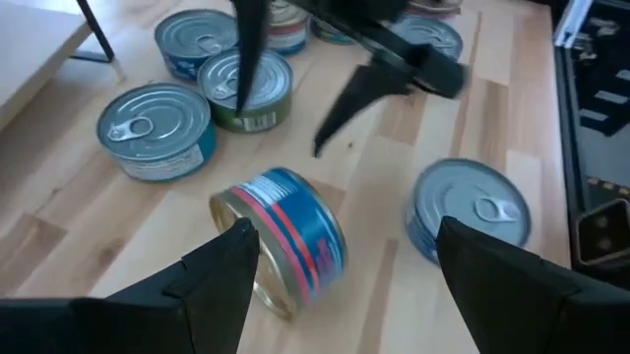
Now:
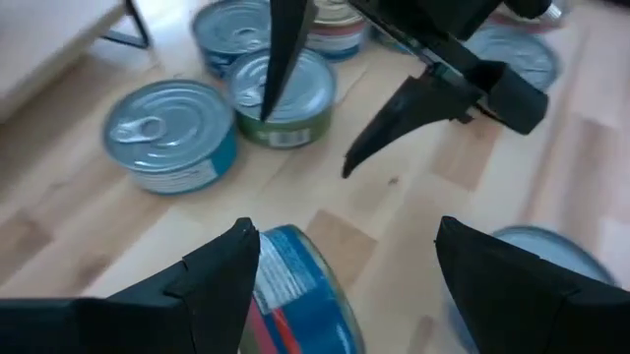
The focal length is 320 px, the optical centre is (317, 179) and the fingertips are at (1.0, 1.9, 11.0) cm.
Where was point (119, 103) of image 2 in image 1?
[105, 110]
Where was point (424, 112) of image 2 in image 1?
[374, 91]
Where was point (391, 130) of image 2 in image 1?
[350, 108]
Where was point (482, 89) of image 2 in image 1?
[416, 67]
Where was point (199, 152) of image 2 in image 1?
[188, 140]
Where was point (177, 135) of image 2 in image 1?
[165, 129]
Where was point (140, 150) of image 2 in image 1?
[135, 145]
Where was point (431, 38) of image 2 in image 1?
[372, 30]
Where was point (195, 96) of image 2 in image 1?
[174, 96]
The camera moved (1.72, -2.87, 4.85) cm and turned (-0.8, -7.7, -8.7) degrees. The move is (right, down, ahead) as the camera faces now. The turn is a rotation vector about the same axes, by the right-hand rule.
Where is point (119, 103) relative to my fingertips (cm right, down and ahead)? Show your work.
Same point in image 1: (105, 110)
Lens distortion: small
With the camera's turn undone = (105, 110) rotated by (0.8, 7.7, 8.7) degrees = (173, 84)
Disparity in x = 173 - 119 = 54 px
Pixels from centre = 173 - 317 = -144 px
Depth = (focal length · move right - pixels from centre · move ahead) / disparity = (320 · 1.72 - (-144) · 4.85) / 54 = (550.4 - (-698.4)) / 54 = 1248.8 / 54 = 23.1 cm
Right of the camera ≈ -14.5 cm
Down from the camera ≈ -5.6 cm
Offset = (right, down, depth) - fingertips = (-14.5, -5.6, 23.1) - (1.0, 1.9, 11.0) = (-15.5, -7.5, 12.1) cm
If I closed now, would that point be between the fingertips? no
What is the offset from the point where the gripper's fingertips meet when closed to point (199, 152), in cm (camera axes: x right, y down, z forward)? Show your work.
Same point in image 1: (188, 140)
Lens distortion: small
With the camera's turn undone = (188, 140) rotated by (0.8, 7.7, 8.7) degrees = (243, 122)
Disparity in x = 243 - 199 = 44 px
Pixels from centre = 243 - 317 = -74 px
Depth = (focal length · move right - pixels from centre · move ahead) / disparity = (320 · 1.72 - (-74) · 4.85) / 44 = (550.4 - (-358.9)) / 44 = 909.3 / 44 = 20.7 cm
Right of the camera = (x - centre x) · depth / focal length = (199 - 317) · 20.7 / 320 = -7.6 cm
Down from the camera = (y - centre y) · depth / focal length = (152 - 179) · 20.7 / 320 = -1.7 cm
Offset = (right, down, depth) - fingertips = (-7.6, -1.7, 20.7) - (1.0, 1.9, 11.0) = (-8.6, -3.6, 9.7) cm
If I closed now, would that point be between the fingertips? no
